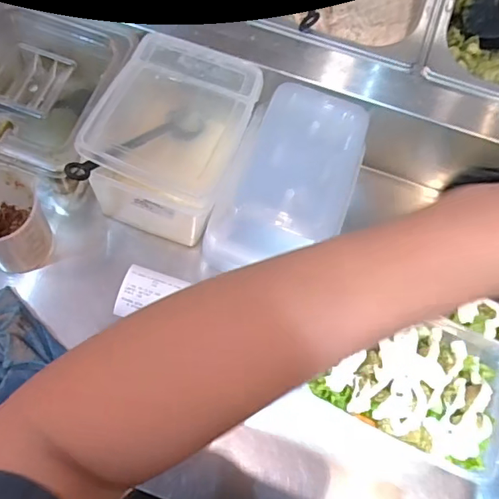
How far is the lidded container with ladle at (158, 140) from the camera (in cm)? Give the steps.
Endpoints: (199, 44), (123, 222)
True size ≈ 18.9 cm
Size in pixels = √((199 − 123)² + (222 − 44)²) = 194 px
Focal length ≈ 500 px
Depth = focal length × true size / size in pixels = 500 × 18.9 / 194 = 48.7 cm
